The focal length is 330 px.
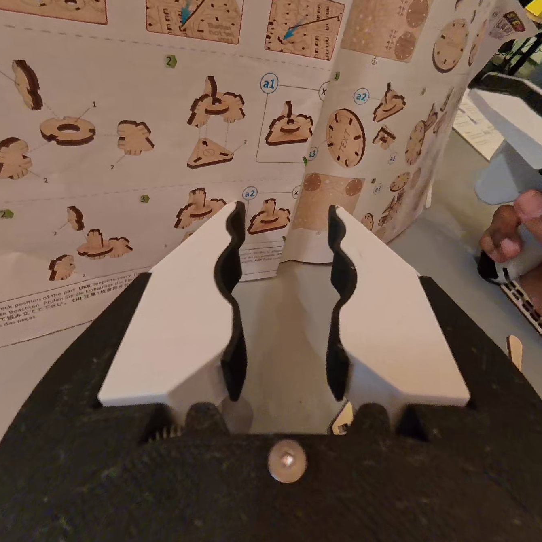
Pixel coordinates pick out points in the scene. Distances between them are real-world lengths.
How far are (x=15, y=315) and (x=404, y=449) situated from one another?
0.473 feet

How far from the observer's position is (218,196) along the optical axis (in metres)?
0.142

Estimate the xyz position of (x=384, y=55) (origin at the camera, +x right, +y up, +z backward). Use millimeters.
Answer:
(51, 98, -134)

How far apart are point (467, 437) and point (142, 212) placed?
123 mm

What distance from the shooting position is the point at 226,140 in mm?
125

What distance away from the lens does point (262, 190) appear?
0.151 m

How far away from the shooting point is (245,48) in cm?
10.3

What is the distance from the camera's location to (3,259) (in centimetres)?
11.7

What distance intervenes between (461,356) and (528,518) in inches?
1.16

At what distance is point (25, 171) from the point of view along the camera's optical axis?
0.329 feet

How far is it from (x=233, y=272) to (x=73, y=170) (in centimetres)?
6.1

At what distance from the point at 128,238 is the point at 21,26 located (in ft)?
0.243

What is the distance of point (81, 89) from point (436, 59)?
16.3cm

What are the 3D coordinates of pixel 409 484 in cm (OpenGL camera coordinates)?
(2.1, -3.1, -5.0)

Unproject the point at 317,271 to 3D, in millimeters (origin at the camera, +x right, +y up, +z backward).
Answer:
(32, 2, -216)

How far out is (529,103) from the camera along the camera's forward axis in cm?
19.5

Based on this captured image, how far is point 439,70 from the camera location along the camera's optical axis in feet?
0.523

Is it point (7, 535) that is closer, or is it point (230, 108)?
point (7, 535)

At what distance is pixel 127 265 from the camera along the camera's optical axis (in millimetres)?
145
